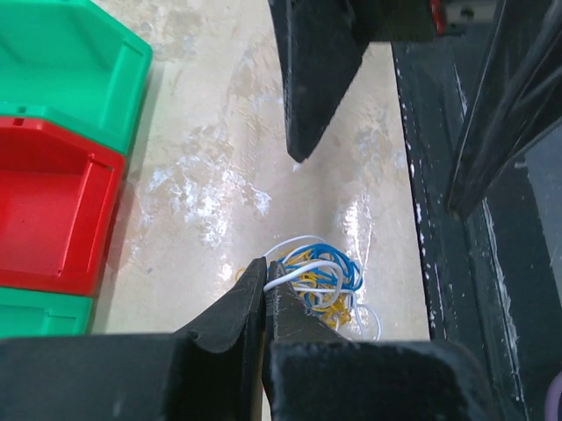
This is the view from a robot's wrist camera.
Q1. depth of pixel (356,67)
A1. approximately 7.3 inches

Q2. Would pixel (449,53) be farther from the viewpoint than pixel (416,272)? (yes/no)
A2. yes

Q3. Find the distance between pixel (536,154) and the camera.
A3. approximately 12.9 inches

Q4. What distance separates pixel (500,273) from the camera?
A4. approximately 11.5 inches

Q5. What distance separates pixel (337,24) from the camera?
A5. approximately 6.5 inches

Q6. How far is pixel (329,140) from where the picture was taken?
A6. approximately 13.3 inches

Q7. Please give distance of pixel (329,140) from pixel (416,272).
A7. approximately 5.8 inches

